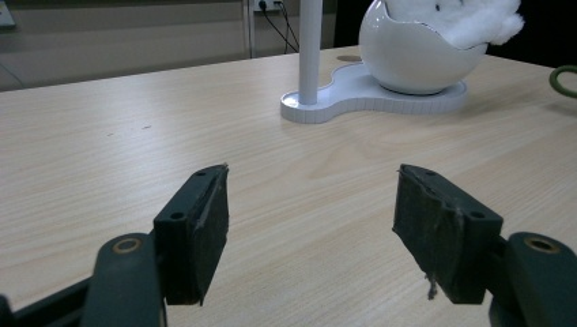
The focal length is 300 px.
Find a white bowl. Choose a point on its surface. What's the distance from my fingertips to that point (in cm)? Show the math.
Where the fingertips would meet: pixel (313, 183), depth ≈ 11.4 cm
White bowl: pixel (415, 64), depth ≈ 29.4 cm
Forward = object depth − fingertip depth = 29.4 − 11.4 = 18.0 cm
Right of the fingertips ≈ 11.8 cm
Down from the fingertips ≈ -10.6 cm
Distance = √(forward² + right² + down²) = √(18.0² + 11.8² + (-10.6)²) = 24.0 cm
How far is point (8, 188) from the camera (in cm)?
20.4
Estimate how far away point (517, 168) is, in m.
0.234
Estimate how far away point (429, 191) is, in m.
0.078
